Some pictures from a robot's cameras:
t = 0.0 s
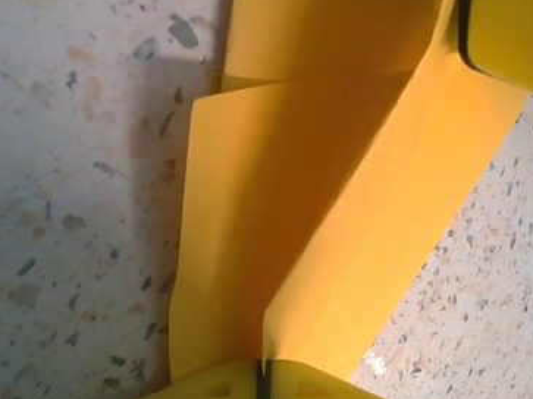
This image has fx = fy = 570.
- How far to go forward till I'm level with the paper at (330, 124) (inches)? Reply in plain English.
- Around 0.8 inches forward.
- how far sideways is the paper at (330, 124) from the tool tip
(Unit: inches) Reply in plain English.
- Looks like 0.4 inches right.
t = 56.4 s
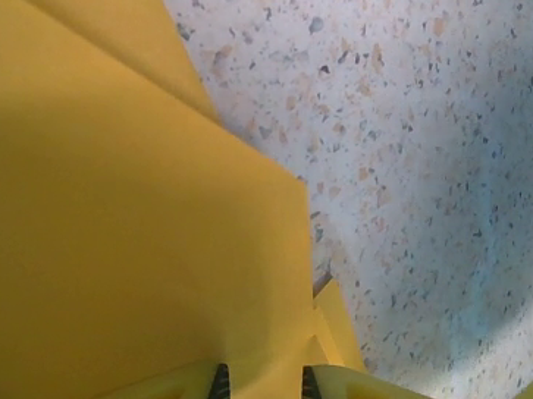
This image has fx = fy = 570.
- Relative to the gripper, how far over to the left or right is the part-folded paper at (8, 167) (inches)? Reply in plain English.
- That's 1.2 inches left.
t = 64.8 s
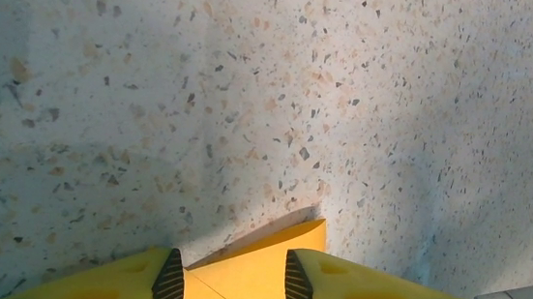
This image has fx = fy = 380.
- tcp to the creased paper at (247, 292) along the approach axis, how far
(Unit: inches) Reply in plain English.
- Roughly 0.4 inches.
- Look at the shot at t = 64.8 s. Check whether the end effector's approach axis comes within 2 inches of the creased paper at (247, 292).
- yes
